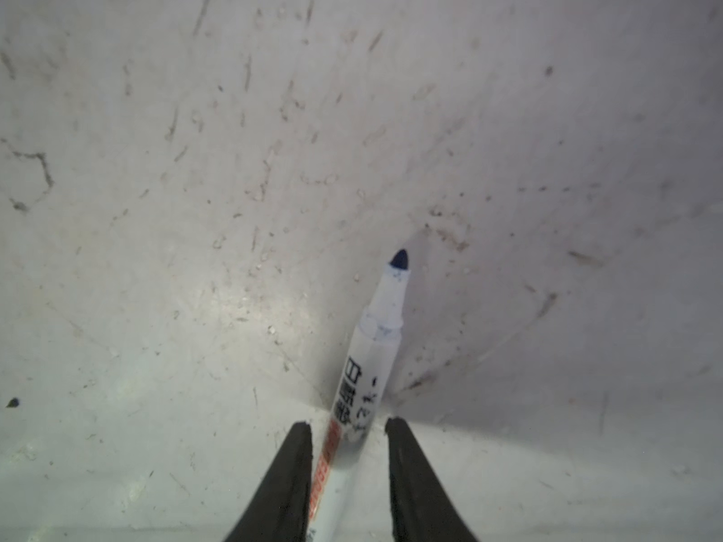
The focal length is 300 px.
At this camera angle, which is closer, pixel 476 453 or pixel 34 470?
pixel 476 453

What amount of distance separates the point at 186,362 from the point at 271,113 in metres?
0.09

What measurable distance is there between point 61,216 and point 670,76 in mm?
171

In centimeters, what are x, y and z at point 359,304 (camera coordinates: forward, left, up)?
(9.4, 0.1, -0.9)

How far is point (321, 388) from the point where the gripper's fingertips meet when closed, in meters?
0.02

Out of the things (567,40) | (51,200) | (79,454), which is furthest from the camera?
(79,454)

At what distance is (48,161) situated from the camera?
9.0 centimetres

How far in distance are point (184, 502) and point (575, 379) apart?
0.16 metres

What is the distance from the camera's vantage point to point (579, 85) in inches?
2.83

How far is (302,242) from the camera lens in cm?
8.9

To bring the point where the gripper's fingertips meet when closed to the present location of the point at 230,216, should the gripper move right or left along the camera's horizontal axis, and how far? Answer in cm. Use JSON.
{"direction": "left", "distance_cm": 3.4}

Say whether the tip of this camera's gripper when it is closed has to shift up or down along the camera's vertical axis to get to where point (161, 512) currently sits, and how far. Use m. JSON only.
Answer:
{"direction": "down", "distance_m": 0.053}

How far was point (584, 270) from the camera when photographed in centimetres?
8.5

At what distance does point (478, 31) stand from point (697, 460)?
13.3 centimetres

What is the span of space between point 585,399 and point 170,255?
0.14 metres

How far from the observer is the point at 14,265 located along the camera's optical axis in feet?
0.34

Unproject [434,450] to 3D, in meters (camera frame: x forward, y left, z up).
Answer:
(0.108, -0.025, -0.058)

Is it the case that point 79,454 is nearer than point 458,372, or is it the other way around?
point 458,372

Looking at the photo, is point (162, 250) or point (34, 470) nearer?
point (162, 250)

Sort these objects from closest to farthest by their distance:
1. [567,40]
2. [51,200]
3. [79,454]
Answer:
[567,40] < [51,200] < [79,454]

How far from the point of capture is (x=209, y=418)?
11.4 cm

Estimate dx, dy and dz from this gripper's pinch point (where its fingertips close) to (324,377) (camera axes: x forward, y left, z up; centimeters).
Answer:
(0.8, 0.7, 1.4)

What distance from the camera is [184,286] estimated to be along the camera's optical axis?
0.10 m

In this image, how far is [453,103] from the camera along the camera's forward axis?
2.96 inches

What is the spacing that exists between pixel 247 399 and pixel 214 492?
0.163 feet

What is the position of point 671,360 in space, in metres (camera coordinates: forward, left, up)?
(0.090, -0.086, -0.023)

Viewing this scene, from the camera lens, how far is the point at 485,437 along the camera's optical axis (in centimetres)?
10.5
